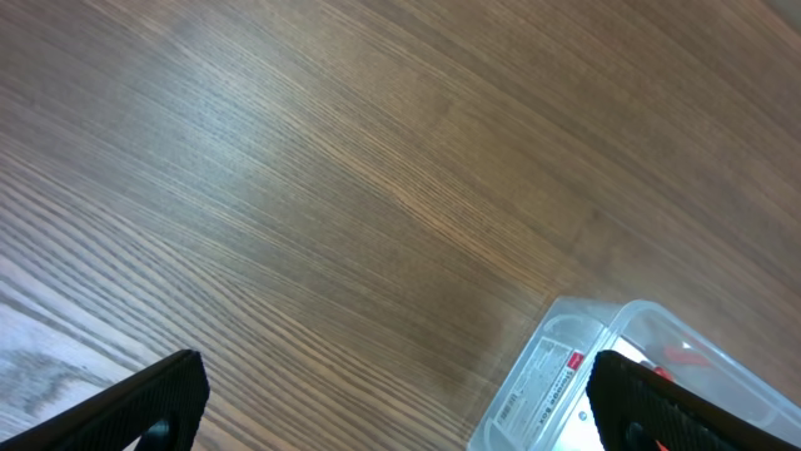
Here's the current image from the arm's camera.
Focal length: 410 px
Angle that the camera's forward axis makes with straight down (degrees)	11 deg
